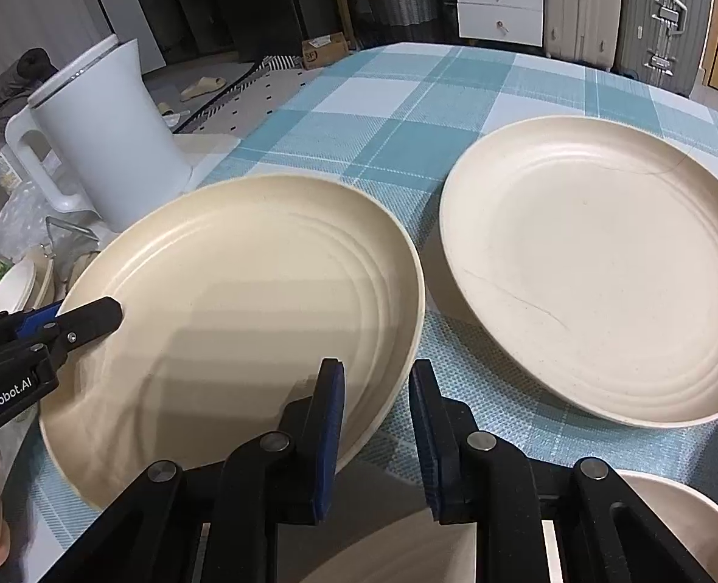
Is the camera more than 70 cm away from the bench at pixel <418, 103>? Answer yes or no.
No

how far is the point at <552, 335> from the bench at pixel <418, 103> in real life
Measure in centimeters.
Approx. 24.2 cm

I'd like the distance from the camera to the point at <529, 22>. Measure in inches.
Approx. 45.9 in

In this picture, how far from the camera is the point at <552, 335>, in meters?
Approx. 0.160 m

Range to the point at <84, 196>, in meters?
Approx. 0.436 m

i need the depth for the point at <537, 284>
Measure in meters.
Approx. 0.178 m

